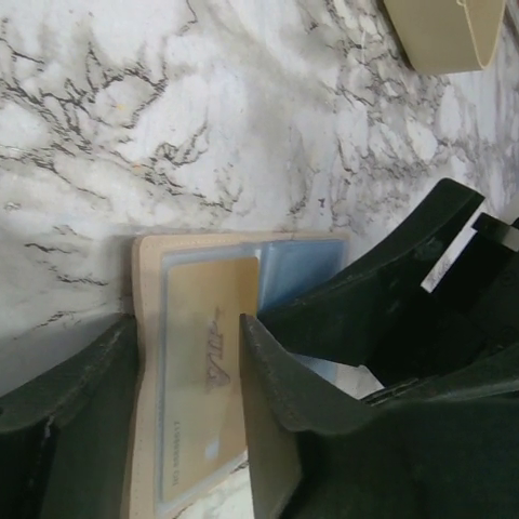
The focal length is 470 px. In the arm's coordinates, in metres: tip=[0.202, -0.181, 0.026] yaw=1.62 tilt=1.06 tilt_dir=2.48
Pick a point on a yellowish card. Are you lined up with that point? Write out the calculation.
Yellowish card: at (213, 287)
Going straight down, the gripper lands at: (160, 318)
Error right in the picture ≈ 0.026 m
Error up in the picture ≈ 0.008 m
Picture right, in the arm's axes = (cos(yaw), sin(yaw)) = (cos(1.62), sin(1.62)) = (-0.049, 0.999)
Picture up, in the arm's axes = (-sin(yaw), cos(yaw)) = (-0.999, -0.049)
Move = error right × picture right + error up × picture up = 0.026 × (-0.049, 0.999) + 0.008 × (-0.999, -0.049) = (-0.009, 0.026) m
Target = tip + move = (0.202, -0.181) + (-0.009, 0.026) = (0.193, -0.155) m
Distance to move = √((-0.009)² + 0.026²) = 0.028 m
Lined up (within 0.02 m)? 0.028 ≥ 0.02, so no
